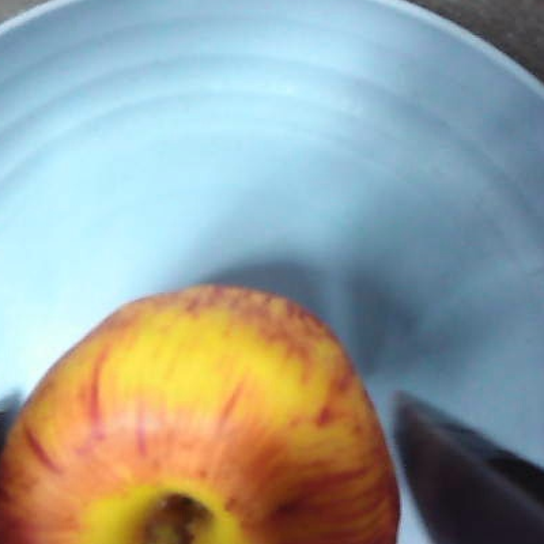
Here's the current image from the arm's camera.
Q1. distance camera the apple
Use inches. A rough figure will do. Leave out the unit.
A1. 3

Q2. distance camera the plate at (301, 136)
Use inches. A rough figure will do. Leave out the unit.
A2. 6

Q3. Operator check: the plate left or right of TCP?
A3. right

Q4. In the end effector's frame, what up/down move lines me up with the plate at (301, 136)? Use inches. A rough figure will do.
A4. up 2

